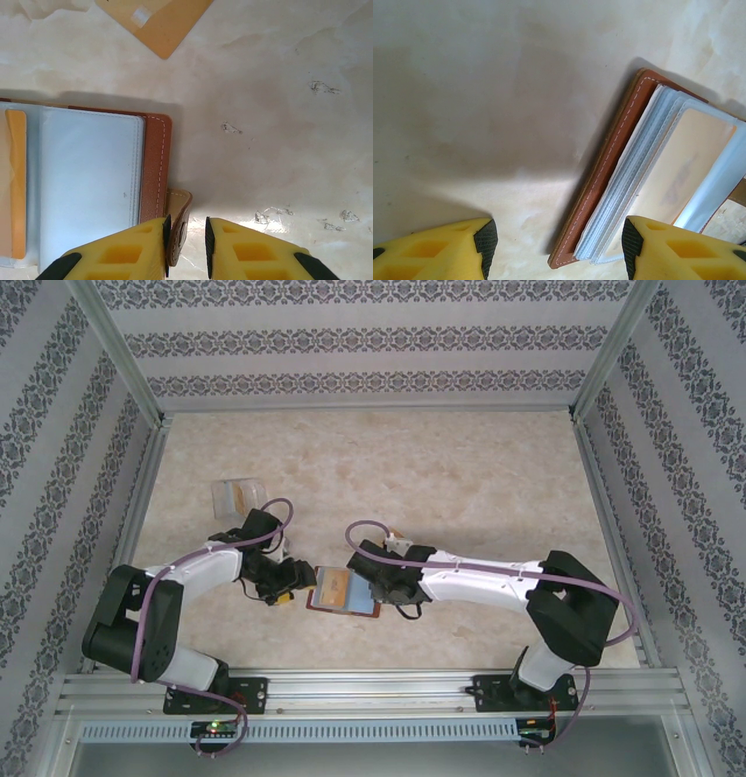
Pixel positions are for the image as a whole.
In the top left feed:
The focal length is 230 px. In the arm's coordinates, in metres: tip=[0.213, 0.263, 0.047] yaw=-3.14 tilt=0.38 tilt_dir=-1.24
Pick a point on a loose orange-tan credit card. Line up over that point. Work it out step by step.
Loose orange-tan credit card: pixel (154, 17)
Going straight down, the gripper lands at: (196, 197)
Offset right in the image ≈ -0.024 m
Offset up in the image ≈ 0.101 m
Image right, in the arm's axes = (cos(yaw), sin(yaw)) = (cos(-3.14), sin(-3.14)) = (-1.000, -0.002)
Image up, in the arm's axes = (-sin(yaw), cos(yaw)) = (0.002, -1.000)
Move = offset right * image right + offset up * image up = -0.024 * (-1.000, -0.002) + 0.101 * (0.002, -1.000) = (0.024, -0.101) m
Target = tip + move = (0.213, 0.263) + (0.024, -0.101) = (0.237, 0.162) m
Distance to move = sqrt(0.024^2 + (-0.101)^2) = 0.104 m
Lined up before the move (within 0.02 m)? 0.104 >= 0.02, so no
